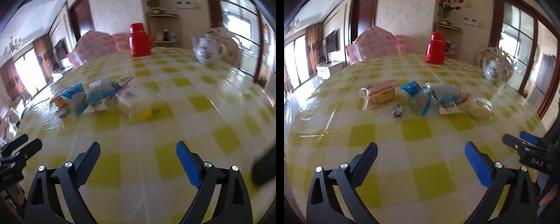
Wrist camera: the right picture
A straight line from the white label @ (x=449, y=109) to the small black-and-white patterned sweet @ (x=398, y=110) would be 12cm long.
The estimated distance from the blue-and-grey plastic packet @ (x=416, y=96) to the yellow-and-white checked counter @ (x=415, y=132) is 9cm.
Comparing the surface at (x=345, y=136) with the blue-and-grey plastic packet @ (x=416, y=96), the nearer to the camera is the surface at (x=345, y=136).
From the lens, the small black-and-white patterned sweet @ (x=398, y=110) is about 24cm away.
